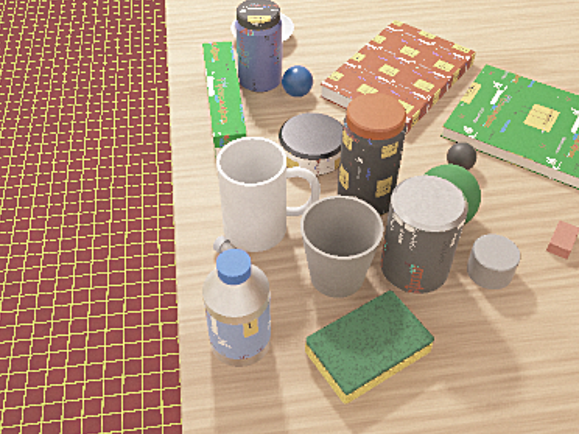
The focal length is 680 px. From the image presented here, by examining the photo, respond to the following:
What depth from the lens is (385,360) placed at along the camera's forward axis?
64.2cm

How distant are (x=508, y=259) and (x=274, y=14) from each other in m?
0.417

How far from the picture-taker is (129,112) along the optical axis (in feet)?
6.842

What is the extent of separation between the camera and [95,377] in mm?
1503

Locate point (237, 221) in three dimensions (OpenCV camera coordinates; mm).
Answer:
(-55, 5, 725)

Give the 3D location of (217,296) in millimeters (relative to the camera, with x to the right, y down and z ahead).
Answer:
(-63, 69, 598)

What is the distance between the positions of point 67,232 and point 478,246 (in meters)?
1.307

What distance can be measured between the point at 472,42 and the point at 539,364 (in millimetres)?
538

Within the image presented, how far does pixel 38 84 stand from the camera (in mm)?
2173

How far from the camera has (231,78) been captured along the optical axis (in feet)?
2.952

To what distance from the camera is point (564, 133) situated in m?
0.863

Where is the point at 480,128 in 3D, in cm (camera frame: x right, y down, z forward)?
(24.3, -11.3, 86.8)

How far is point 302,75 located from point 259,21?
0.095 meters

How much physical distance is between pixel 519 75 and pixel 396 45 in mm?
175

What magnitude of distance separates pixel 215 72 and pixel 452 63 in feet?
1.082

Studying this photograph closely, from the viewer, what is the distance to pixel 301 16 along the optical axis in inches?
41.93

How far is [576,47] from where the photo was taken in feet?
3.326

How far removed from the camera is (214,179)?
0.830m
